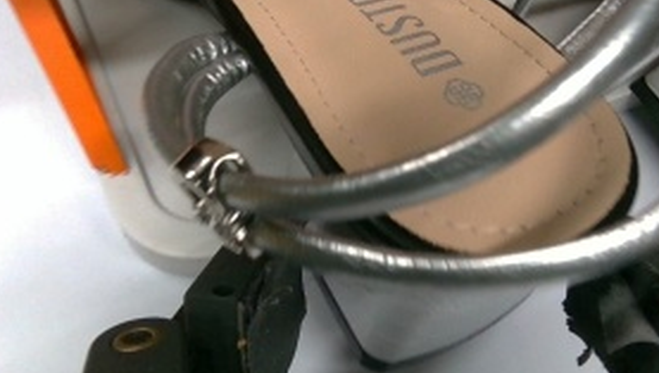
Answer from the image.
The depth of the surface at <13, 355> is 120 millimeters.
From the camera's viewpoint, the closer of the surface at <120, 148> and the surface at <614, 248> is the surface at <614, 248>.
Checking the surface at <193, 217> against the surface at <331, 51>, the farther from the camera turns out to be the surface at <193, 217>.
Looking through the camera, the surface at <239, 340> is about 69 millimeters away.
